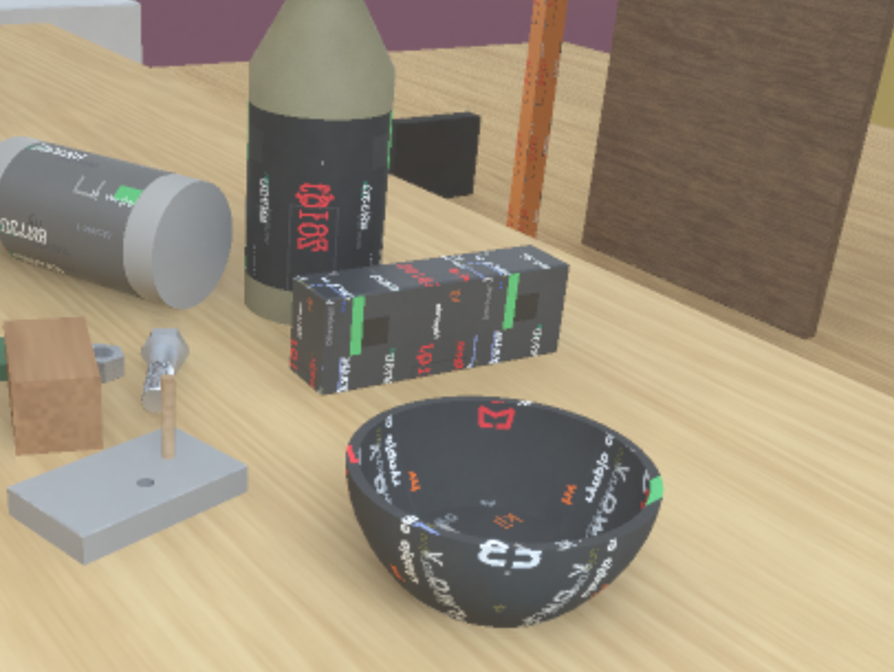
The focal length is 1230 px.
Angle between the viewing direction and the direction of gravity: 68°
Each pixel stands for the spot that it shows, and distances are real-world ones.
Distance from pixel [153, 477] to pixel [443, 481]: 89 mm
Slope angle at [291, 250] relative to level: 90°
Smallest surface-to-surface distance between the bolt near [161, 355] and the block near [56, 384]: 15 mm
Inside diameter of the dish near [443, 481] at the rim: 80 mm
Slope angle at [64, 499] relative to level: 0°
